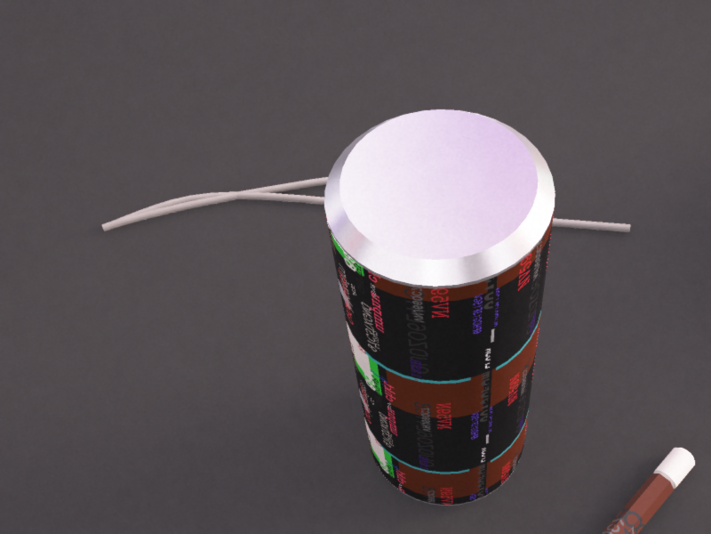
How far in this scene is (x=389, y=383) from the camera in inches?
9.48

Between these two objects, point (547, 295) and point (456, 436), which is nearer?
point (456, 436)

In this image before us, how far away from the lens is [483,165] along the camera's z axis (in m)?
0.210

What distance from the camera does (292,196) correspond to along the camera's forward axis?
1.258ft

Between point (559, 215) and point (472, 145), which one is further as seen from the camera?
point (559, 215)

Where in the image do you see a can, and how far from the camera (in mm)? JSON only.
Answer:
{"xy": [443, 294], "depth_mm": 199}

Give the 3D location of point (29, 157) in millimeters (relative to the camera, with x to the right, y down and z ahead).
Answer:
(-147, -49, 416)

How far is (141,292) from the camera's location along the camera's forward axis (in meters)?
0.366

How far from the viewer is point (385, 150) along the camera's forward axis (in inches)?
8.49

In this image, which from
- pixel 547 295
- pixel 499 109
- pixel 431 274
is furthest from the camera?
pixel 499 109

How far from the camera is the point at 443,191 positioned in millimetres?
207

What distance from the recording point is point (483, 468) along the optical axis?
0.279m

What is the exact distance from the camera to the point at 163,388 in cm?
33.9

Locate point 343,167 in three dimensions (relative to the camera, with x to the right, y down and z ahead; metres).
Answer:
(-0.003, -0.023, 0.214)

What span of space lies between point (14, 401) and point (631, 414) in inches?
8.78

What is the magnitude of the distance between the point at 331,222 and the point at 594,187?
0.197 meters

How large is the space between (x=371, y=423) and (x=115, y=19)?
0.940 ft

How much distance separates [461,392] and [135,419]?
146 millimetres
